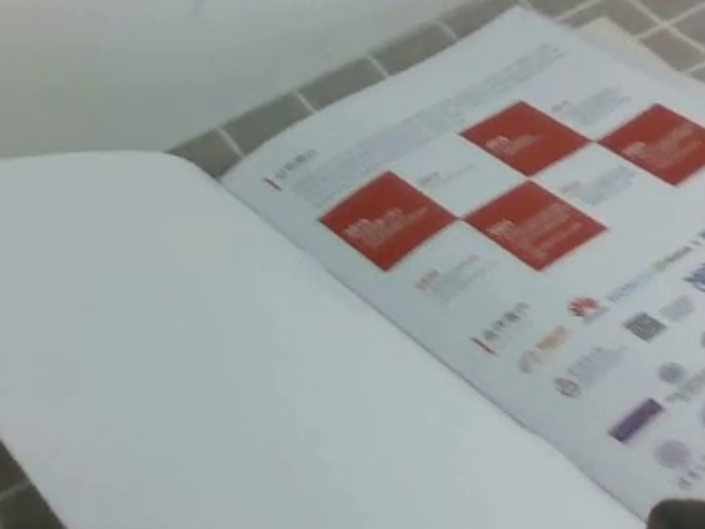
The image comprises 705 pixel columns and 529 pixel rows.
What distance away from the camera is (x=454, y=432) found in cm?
45.0

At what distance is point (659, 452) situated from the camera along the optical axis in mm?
447

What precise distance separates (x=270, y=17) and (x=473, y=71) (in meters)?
0.102

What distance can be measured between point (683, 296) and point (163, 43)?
253 millimetres

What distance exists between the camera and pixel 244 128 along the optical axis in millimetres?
605

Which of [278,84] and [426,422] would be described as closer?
[426,422]

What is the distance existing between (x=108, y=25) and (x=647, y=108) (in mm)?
247

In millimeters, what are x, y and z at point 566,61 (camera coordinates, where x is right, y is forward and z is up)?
(102, 605, 98)

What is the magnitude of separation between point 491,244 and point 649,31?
17.2 cm

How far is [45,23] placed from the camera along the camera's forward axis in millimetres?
514

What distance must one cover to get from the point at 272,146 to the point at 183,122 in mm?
54

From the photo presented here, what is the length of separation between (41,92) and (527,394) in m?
0.250

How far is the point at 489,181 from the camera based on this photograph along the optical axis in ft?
1.803

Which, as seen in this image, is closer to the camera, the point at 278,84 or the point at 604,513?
the point at 604,513

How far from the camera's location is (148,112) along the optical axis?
0.584 m

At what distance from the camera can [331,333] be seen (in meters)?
0.476

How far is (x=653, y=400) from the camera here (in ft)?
1.517

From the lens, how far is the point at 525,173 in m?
0.552

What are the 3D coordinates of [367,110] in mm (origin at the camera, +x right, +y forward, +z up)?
(7, 588, 74)

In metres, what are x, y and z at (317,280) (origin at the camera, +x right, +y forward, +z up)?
(-0.015, 0.507, -0.007)
